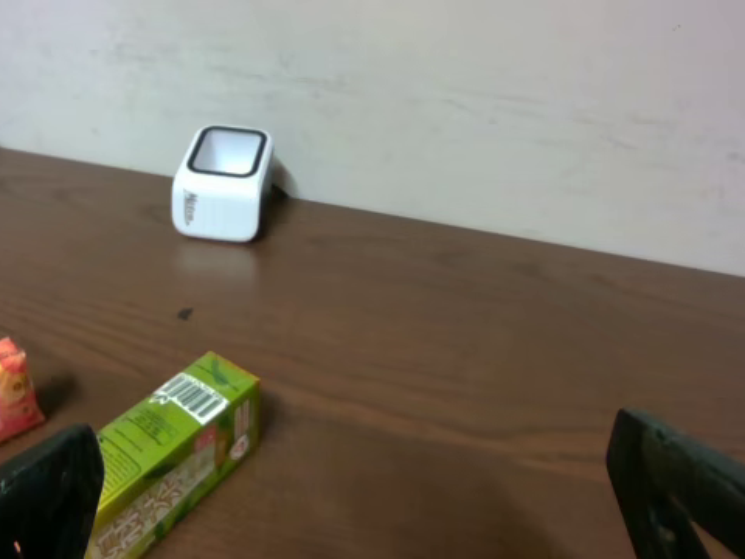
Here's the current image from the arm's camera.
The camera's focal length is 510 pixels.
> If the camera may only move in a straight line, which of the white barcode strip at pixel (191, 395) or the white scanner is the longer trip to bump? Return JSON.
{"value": "the white scanner"}
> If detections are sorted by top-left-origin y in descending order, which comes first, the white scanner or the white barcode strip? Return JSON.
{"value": "the white barcode strip"}
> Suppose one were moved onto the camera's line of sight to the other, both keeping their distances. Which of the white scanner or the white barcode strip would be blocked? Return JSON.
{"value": "the white scanner"}
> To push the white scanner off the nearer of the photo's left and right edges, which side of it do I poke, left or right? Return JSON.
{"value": "right"}
